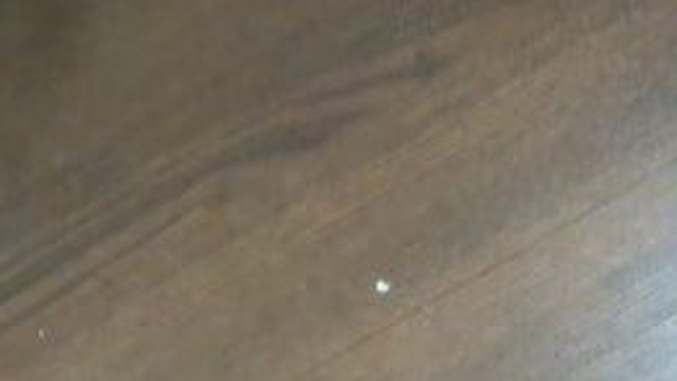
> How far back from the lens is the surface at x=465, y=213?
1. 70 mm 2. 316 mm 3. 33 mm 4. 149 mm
2. 316 mm
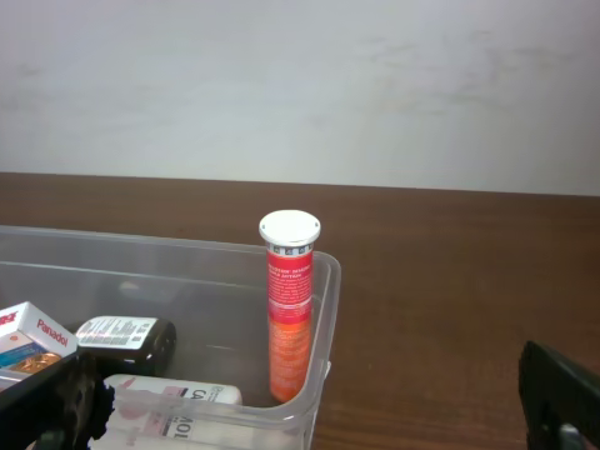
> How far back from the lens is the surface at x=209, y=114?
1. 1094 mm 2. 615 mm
2. 615 mm
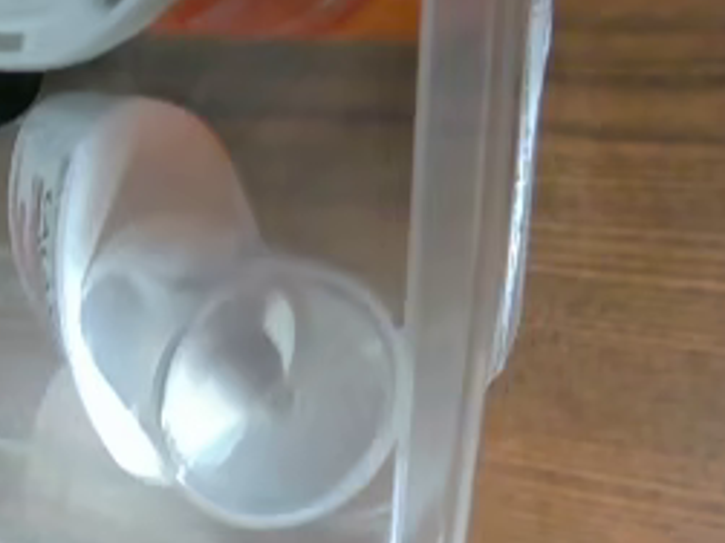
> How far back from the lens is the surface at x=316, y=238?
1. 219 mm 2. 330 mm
1. 219 mm
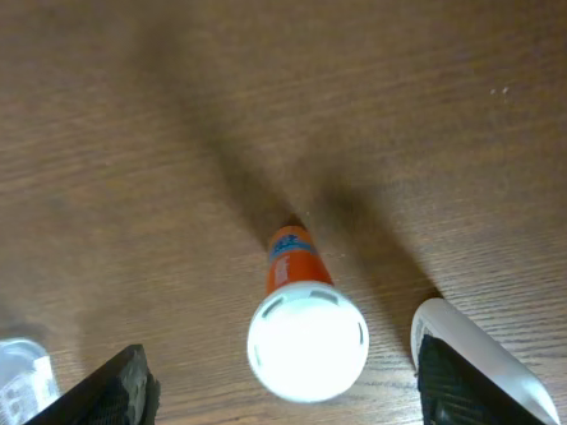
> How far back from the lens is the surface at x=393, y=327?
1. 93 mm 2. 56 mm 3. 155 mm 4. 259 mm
4. 259 mm
